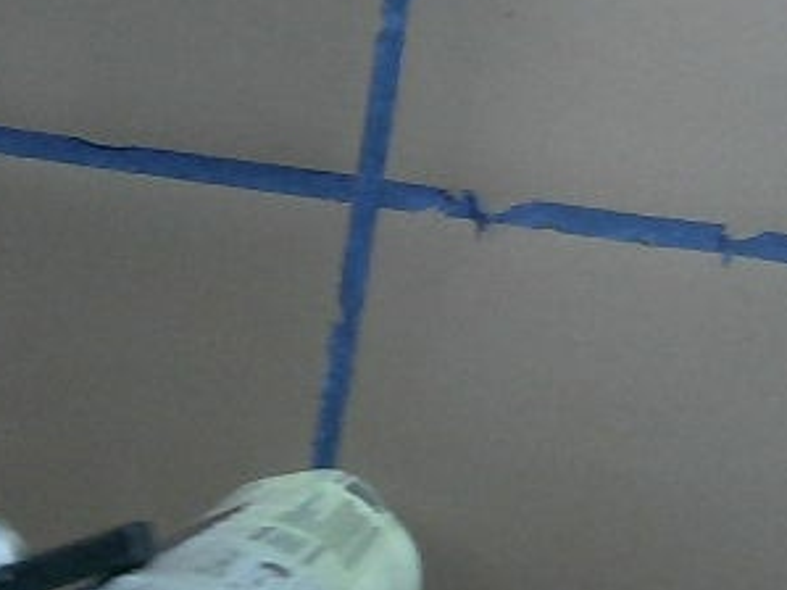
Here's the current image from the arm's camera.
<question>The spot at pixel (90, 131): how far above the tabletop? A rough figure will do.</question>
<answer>approximately 0 inches</answer>
